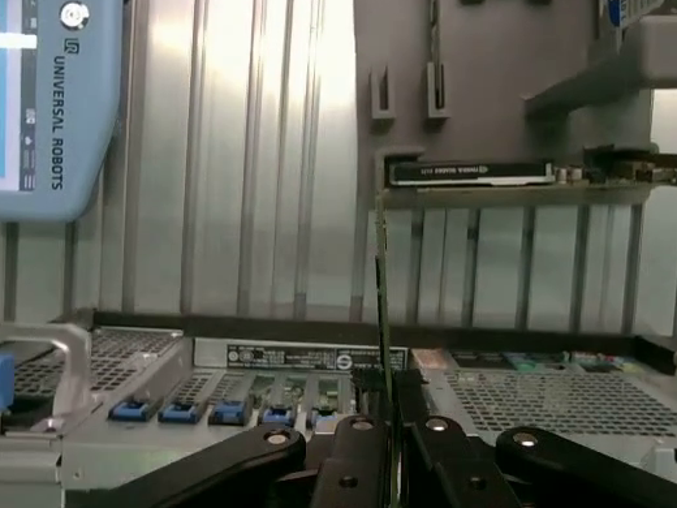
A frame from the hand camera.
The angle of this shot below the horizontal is 84 degrees.
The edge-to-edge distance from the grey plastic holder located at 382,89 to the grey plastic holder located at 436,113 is 2.0 cm.
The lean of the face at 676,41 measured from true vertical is 88 degrees.
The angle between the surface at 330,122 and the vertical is 90 degrees.
